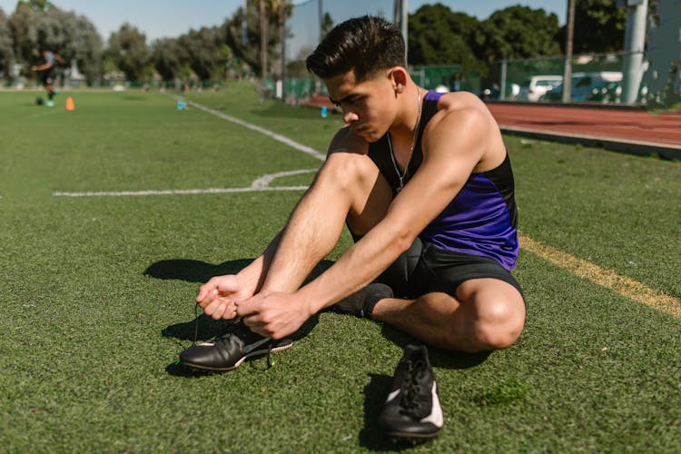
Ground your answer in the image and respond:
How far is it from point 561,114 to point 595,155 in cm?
1180

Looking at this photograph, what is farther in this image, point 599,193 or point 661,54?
point 661,54

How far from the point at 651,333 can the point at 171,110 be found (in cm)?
2369

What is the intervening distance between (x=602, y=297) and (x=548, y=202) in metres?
2.62

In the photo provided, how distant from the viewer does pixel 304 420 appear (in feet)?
6.86

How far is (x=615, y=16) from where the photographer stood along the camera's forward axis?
5044 cm

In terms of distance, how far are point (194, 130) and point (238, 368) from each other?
1254 centimetres

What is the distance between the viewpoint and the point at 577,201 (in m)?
5.77

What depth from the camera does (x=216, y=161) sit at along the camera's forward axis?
28.7ft

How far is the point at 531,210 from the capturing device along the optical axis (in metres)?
5.44

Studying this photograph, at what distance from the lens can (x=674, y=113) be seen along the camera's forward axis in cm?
1089

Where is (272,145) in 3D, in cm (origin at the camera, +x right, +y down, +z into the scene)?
(-114, -137, 1080)

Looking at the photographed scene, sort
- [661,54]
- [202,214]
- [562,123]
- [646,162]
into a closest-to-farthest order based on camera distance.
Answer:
[202,214] < [646,162] < [661,54] < [562,123]

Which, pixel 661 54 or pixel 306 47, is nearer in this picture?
pixel 661 54

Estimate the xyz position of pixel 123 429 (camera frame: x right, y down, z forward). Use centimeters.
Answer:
(-69, 65, 204)

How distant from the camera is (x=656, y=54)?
10094 millimetres

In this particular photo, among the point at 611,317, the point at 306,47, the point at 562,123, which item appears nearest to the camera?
the point at 611,317

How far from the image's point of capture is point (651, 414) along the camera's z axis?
211 centimetres

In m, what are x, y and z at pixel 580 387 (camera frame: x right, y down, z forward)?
(0.87, 0.58, 2.31)

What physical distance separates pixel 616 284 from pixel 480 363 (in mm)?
1362

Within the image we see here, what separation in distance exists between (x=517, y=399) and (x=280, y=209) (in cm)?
358

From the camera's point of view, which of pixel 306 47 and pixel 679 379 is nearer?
pixel 679 379

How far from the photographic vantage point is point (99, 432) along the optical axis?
202cm
